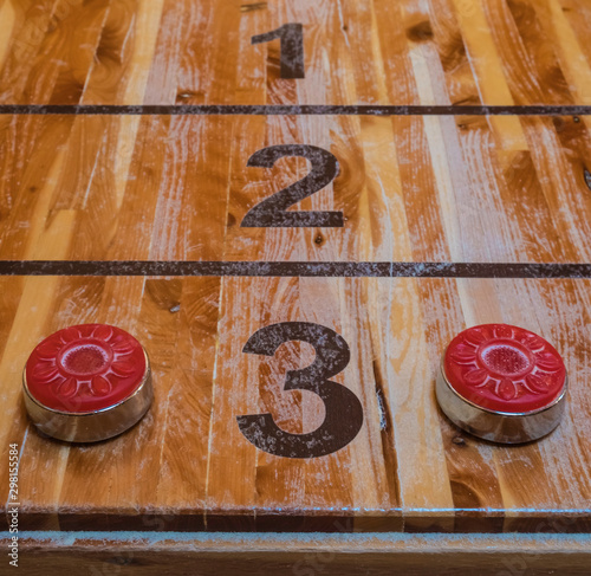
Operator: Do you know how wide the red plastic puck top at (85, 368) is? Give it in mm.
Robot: 53 mm
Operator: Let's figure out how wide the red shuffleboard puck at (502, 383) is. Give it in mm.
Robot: 57 mm
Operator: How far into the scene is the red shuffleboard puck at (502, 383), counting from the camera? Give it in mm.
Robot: 584 mm
